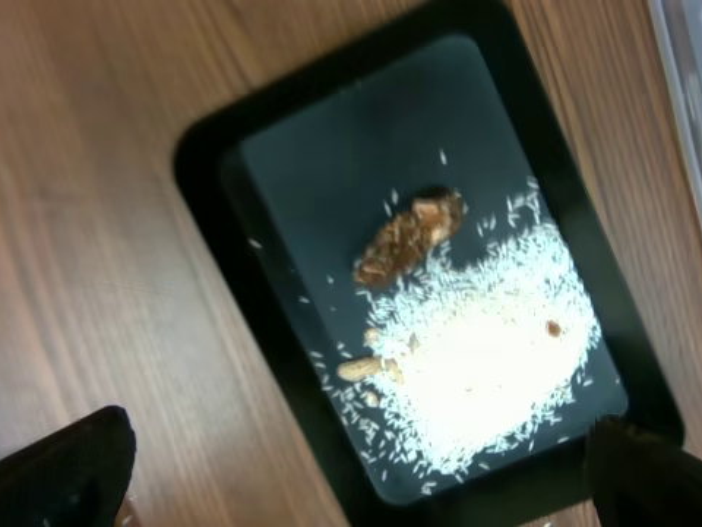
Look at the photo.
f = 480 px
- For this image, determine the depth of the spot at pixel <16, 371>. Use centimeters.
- Depth: 31.8 centimeters.
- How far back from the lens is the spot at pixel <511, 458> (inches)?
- Roughly 11.4 inches.
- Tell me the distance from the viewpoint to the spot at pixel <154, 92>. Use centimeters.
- Somewhere near 28.5 centimeters.
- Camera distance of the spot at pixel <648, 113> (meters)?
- 0.259 meters.
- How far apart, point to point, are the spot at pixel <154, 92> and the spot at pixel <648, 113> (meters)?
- They're about 0.285 meters apart.
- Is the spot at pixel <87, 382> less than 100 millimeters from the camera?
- no
